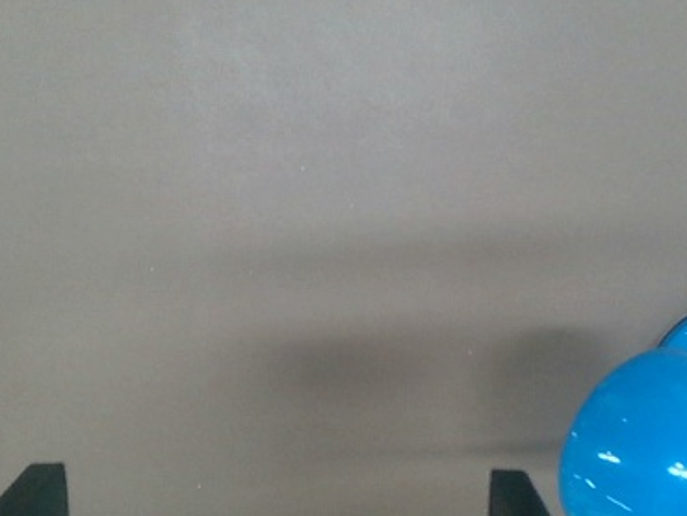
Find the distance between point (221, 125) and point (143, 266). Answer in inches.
The distance is about 5.2 in.
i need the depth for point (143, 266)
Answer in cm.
It's roughly 58.8 cm from the lens.
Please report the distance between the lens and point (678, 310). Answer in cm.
58.4 cm or so.
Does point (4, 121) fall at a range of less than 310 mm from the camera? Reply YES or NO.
NO
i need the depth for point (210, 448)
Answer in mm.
Its depth is about 614 mm.
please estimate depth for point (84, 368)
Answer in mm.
Looks like 604 mm.
